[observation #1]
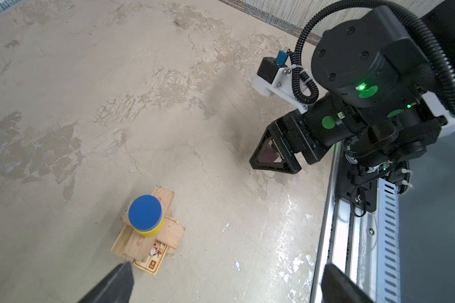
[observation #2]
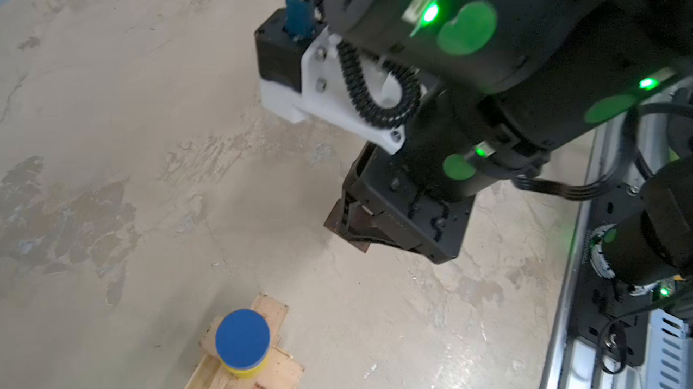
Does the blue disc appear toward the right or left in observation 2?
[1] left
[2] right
1

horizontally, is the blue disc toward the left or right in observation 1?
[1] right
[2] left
2

